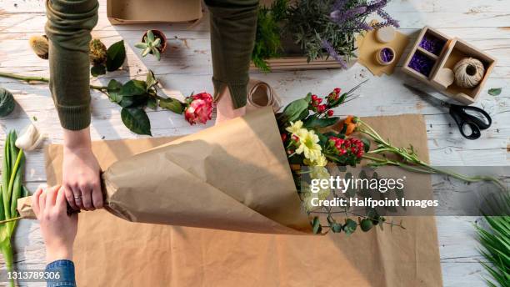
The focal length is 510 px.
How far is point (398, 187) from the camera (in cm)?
116.0
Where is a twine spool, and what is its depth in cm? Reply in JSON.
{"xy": [468, 73], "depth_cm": 118.6}
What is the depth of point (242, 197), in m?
0.873
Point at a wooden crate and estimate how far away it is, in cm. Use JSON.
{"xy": [302, 63], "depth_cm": 117.7}
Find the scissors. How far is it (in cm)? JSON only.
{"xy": [460, 114], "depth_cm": 120.7}
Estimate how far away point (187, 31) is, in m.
1.222
